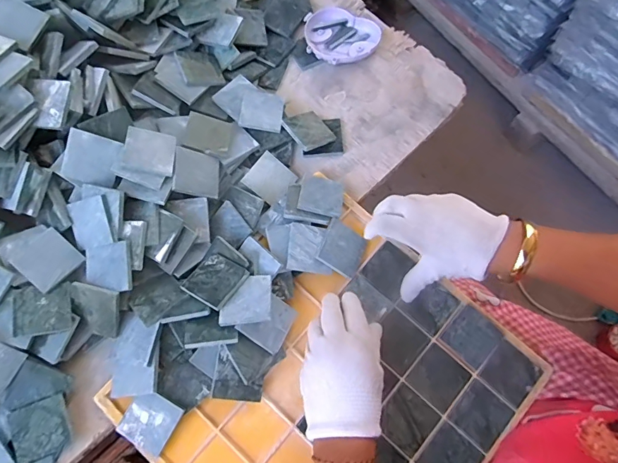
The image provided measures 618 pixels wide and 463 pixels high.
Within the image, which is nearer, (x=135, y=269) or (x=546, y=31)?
(x=135, y=269)

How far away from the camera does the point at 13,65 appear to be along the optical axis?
15.81 inches

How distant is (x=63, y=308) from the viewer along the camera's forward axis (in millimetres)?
411

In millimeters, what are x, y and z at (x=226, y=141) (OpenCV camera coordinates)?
(-93, -102, 477)

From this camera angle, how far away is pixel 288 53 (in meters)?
0.555

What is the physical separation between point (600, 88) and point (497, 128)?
0.226m

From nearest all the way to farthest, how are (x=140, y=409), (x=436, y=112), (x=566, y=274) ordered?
(x=566, y=274), (x=140, y=409), (x=436, y=112)

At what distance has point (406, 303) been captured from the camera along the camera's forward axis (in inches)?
17.38

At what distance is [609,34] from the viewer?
2.443 ft

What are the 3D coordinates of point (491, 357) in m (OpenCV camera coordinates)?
(0.186, 0.128, 0.429)

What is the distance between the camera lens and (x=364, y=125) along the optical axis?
20.18 inches

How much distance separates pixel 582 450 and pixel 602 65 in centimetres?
72.7

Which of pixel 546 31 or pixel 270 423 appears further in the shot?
pixel 546 31

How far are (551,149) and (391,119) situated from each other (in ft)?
2.050

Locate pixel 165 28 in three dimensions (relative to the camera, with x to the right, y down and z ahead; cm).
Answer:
(-17.0, -24.1, 50.0)

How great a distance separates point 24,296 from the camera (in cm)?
40.9

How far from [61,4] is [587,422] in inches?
26.00

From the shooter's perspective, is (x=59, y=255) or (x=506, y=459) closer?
(x=506, y=459)

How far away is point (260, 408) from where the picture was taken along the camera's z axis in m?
0.417

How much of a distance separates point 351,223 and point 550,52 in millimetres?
698

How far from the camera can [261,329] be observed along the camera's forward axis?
0.406m

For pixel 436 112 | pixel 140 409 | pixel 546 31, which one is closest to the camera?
pixel 140 409

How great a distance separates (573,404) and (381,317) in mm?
192
